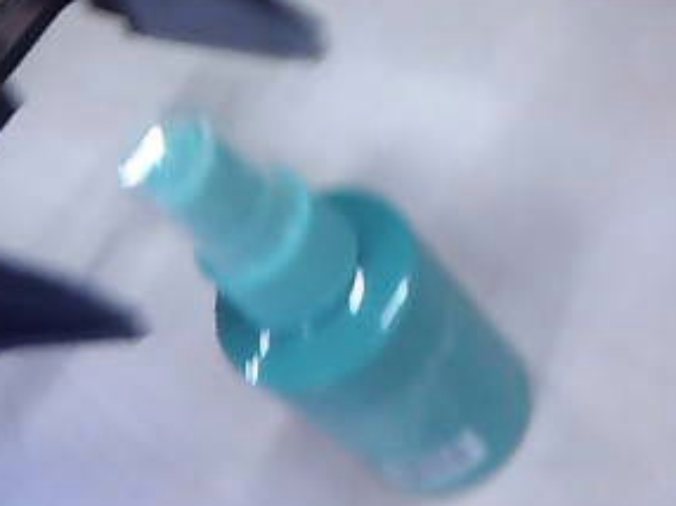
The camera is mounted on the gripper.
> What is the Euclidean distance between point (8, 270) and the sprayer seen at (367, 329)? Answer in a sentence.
The distance from point (8, 270) to the sprayer seen at (367, 329) is 0.077 m.
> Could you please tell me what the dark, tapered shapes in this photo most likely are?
Gripper fingers
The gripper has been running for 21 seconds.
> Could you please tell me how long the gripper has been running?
The gripper has been running for 21 seconds.
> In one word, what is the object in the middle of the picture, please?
Bottle
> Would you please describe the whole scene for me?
A teal bottle with a pump-style top is seen at an angle against a plain, pale background. Two dark gripper fingers reach in from the upper and left edges. The image is somewhat blurry, with bright reflections on the bottle's shiny surface.
